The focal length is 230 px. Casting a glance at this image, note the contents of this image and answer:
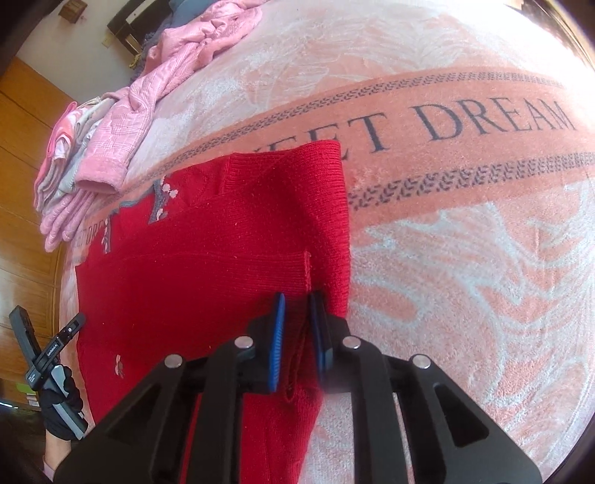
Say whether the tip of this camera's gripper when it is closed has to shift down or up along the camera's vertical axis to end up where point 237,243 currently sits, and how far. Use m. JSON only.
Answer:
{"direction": "up", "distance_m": 0.037}

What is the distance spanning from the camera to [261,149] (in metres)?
0.18

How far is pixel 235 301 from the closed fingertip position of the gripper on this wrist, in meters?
0.04

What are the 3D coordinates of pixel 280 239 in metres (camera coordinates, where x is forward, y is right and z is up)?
(0.130, -0.010, 0.003)

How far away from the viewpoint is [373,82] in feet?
0.53

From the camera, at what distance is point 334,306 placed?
4.47 inches

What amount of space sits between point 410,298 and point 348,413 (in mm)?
74

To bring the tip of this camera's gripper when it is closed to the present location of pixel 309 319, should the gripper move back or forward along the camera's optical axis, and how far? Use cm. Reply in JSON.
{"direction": "back", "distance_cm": 2.4}

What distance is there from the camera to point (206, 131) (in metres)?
0.23

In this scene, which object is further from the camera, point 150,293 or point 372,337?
point 150,293

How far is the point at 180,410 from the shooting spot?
4.9 cm

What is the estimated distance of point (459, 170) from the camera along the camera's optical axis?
0.11 metres

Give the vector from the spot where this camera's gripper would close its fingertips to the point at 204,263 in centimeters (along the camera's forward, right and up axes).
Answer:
(1.7, -6.5, 2.3)

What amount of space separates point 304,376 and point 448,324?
8.2cm

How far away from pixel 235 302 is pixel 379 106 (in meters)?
0.18

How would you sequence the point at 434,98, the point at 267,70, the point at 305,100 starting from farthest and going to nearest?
the point at 267,70 → the point at 305,100 → the point at 434,98

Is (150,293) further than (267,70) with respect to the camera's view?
No

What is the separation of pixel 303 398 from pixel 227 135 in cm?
24.0

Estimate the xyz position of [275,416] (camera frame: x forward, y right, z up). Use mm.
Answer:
(110, -14, -105)

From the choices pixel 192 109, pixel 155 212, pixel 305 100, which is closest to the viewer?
pixel 305 100

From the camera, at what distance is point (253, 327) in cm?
8.9

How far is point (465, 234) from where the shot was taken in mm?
103

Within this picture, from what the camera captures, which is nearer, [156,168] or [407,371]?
[407,371]

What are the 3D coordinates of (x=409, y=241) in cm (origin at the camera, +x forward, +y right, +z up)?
(11.6, 6.1, 0.1)

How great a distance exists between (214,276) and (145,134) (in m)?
0.38

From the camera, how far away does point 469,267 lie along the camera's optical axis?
0.322ft

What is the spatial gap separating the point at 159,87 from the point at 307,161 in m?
0.48
